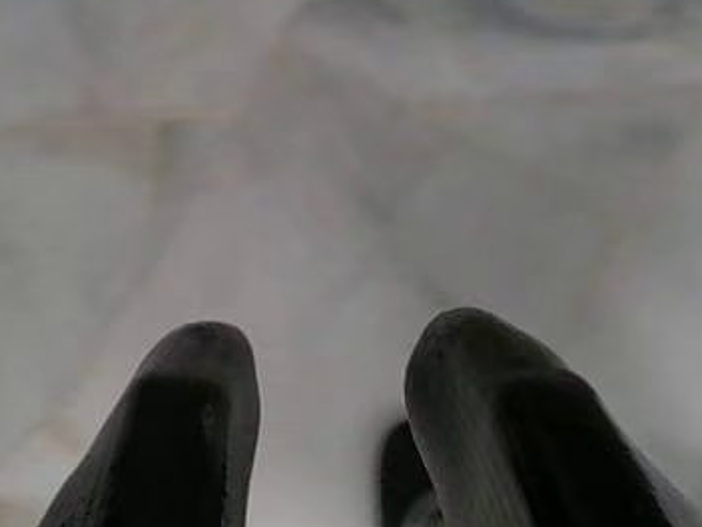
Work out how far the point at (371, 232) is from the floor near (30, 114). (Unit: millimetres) About 362mm
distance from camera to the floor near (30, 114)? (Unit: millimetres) About 783mm
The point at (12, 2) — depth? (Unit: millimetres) About 798mm
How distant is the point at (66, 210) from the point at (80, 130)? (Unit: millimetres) About 80mm
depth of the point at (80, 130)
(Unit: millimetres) About 776mm
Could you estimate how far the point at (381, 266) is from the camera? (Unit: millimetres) About 692mm
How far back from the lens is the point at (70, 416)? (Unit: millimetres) About 712mm
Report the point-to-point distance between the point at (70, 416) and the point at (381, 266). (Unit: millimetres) About 308mm
